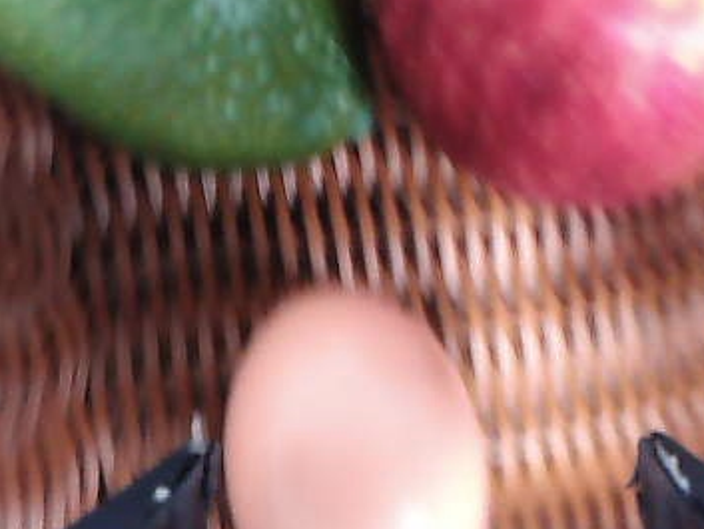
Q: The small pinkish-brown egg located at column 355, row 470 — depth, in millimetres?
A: 143 mm.
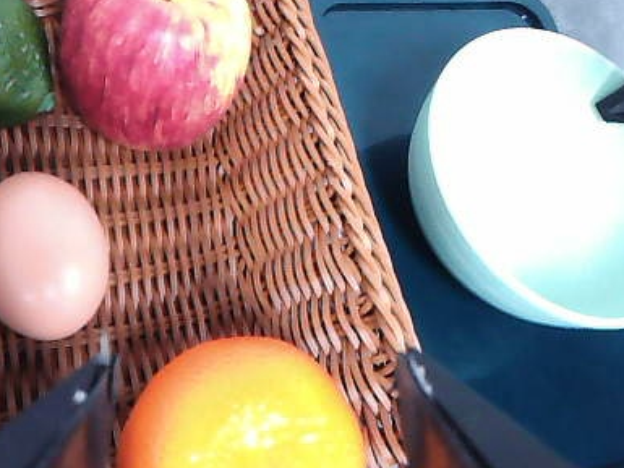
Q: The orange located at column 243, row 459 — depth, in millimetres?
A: 216 mm.
